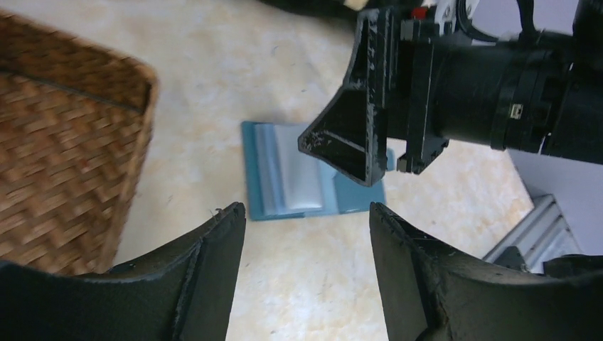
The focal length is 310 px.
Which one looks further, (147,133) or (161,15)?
(161,15)

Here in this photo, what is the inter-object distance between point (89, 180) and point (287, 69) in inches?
9.22

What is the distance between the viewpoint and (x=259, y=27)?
364mm

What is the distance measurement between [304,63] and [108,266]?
0.999ft

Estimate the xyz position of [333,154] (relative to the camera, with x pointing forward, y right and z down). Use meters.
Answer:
(0.225, 0.019, -0.012)

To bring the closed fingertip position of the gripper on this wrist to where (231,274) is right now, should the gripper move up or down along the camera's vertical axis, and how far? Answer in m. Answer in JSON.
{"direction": "down", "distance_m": 0.023}

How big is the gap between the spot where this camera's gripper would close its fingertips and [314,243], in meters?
0.180

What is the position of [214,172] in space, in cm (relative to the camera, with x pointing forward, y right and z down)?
(28.8, -8.6, 0.2)

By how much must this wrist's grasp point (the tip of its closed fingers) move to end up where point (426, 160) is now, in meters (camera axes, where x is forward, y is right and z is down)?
(0.040, 0.074, -0.025)

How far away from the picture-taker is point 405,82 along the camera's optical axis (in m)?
0.179

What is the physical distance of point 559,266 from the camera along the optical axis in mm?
345

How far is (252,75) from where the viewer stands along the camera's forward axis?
1.114ft

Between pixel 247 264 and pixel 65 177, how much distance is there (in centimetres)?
16.0

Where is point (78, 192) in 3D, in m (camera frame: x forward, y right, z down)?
(0.230, -0.172, 0.017)

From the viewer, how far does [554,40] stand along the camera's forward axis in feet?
0.477

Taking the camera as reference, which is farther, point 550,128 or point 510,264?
point 510,264

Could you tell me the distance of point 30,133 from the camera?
0.225 meters

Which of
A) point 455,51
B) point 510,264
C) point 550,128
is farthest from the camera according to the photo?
point 510,264

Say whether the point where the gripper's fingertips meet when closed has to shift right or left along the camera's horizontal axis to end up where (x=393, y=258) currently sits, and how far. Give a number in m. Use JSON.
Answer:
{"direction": "right", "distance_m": 0.031}

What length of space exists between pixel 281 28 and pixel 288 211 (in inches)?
9.19

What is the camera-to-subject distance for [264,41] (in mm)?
362

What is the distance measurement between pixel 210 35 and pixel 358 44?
0.734 feet

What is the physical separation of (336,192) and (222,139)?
13.2 cm

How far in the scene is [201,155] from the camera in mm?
286

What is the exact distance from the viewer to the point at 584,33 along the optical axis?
0.390ft

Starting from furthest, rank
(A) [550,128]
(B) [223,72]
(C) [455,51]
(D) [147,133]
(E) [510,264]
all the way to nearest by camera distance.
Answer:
(E) [510,264] > (B) [223,72] > (D) [147,133] > (C) [455,51] > (A) [550,128]
